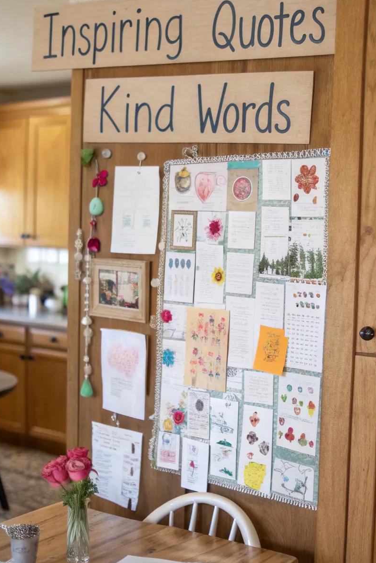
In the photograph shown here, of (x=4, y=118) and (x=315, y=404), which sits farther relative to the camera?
(x=4, y=118)

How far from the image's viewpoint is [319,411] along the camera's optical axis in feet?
6.03

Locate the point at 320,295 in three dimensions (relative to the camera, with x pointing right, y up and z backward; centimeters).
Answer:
(33, -4, -184)

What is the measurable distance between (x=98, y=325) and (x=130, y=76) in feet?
2.52

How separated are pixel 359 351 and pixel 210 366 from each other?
1.69 ft

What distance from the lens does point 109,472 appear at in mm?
2288

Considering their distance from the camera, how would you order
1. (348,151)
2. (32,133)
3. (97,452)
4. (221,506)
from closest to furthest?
(348,151)
(221,506)
(97,452)
(32,133)

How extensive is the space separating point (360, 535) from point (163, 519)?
2.36ft

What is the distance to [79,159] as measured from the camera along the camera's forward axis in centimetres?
232

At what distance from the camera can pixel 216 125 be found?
202cm

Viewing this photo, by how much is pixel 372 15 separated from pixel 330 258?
1.74ft

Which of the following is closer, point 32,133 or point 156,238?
point 156,238

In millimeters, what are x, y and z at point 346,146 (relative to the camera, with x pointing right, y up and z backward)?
(352, 300, -1639)

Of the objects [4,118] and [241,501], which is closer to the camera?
[241,501]

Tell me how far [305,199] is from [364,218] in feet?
0.89

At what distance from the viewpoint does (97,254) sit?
2310 millimetres

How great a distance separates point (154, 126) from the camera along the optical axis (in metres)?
2.14

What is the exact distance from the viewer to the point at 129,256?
2.23 meters

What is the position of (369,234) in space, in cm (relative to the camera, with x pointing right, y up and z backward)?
(40, 10, -161)

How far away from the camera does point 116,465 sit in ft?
7.45

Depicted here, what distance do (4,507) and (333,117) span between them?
10.6ft

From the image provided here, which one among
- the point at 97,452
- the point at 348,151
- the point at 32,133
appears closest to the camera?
the point at 348,151

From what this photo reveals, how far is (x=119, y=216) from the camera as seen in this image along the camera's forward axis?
88.0 inches
